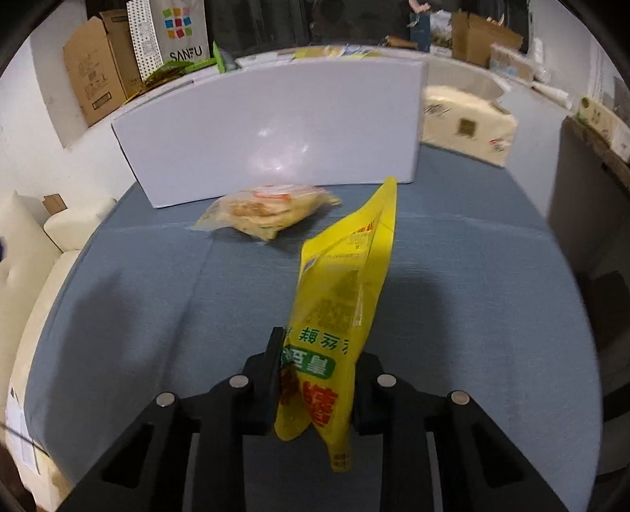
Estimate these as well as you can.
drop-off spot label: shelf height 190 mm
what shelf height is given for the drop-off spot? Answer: the shelf height given is 190 mm.
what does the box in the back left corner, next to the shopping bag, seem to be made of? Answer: it looks like it's made of brown cardboard.
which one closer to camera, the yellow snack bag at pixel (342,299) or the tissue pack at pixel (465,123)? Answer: yellow snack bag
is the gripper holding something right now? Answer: yes, a yellow packet
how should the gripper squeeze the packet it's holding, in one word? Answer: gently
